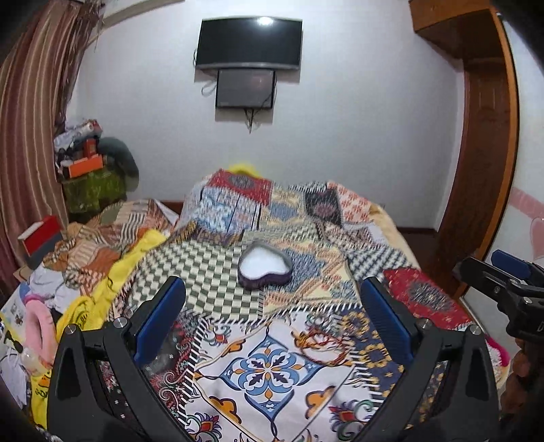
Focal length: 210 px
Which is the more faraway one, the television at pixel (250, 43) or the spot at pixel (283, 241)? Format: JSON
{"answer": "television at pixel (250, 43)"}
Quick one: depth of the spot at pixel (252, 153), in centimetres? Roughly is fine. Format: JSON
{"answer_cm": 150}
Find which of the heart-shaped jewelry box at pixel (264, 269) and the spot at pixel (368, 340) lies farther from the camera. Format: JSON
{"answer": "heart-shaped jewelry box at pixel (264, 269)"}
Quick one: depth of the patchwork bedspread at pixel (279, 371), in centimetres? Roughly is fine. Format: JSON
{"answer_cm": 18}
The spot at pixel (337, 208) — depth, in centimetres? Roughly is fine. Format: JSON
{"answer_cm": 81}
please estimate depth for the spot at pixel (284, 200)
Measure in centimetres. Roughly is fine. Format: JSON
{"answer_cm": 84}
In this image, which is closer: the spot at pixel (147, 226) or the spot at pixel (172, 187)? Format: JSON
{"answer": "spot at pixel (147, 226)"}
